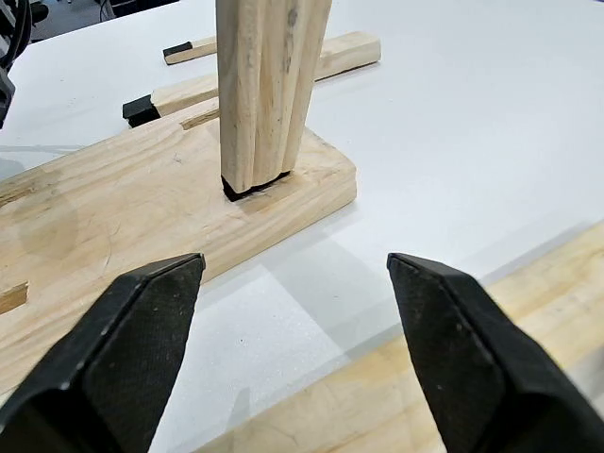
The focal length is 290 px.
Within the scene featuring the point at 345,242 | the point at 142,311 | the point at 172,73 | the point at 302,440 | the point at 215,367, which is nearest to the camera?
the point at 142,311

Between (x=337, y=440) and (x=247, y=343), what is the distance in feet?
0.18

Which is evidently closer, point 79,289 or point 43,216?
point 79,289

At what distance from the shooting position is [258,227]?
0.15 metres

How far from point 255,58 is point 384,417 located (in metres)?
0.14

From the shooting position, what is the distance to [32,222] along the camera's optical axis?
0.545 feet

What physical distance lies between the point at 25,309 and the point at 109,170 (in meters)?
0.10

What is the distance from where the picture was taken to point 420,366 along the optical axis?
0.260 feet

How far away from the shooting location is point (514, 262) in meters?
0.14

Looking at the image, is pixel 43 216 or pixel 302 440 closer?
pixel 302 440

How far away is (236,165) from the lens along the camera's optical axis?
14.2 centimetres

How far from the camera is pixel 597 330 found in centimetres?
10.7

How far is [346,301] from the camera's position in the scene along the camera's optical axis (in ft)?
0.45

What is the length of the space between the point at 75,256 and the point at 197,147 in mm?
95

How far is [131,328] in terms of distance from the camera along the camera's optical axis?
61mm

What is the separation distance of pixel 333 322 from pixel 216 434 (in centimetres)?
6.5

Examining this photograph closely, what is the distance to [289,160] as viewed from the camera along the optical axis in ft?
0.52

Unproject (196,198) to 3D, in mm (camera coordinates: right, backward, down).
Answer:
(-57, -163, -27)

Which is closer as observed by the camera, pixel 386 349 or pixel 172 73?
pixel 386 349

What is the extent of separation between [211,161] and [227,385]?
0.13 meters

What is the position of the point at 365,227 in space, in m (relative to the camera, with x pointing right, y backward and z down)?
(0.039, -0.162, -0.010)

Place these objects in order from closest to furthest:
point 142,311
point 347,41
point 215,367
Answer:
point 142,311 → point 215,367 → point 347,41

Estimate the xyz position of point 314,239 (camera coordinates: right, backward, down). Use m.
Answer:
(0.010, -0.163, -0.004)
